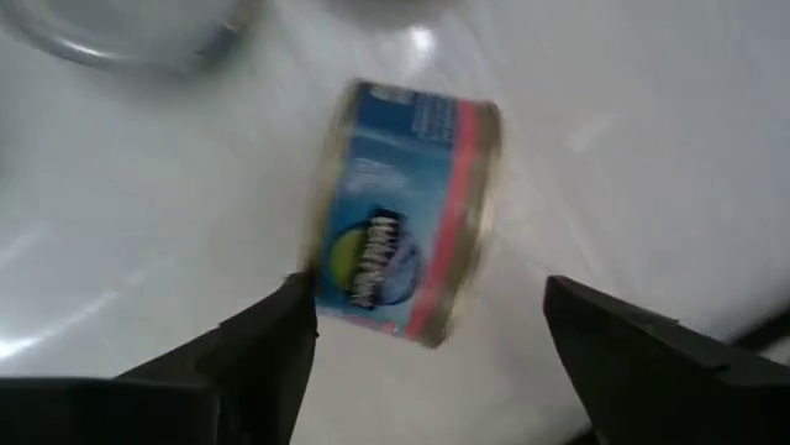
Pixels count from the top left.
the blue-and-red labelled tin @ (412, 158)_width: 4.2 centimetres
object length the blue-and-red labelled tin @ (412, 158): 6.7 centimetres
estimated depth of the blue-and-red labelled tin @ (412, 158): 10.1 centimetres
